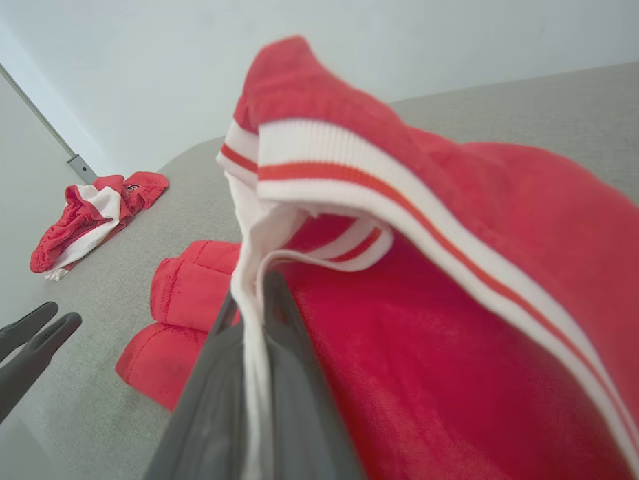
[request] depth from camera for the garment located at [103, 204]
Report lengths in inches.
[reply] 17.2 inches
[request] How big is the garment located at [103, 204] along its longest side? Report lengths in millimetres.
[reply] 203 millimetres
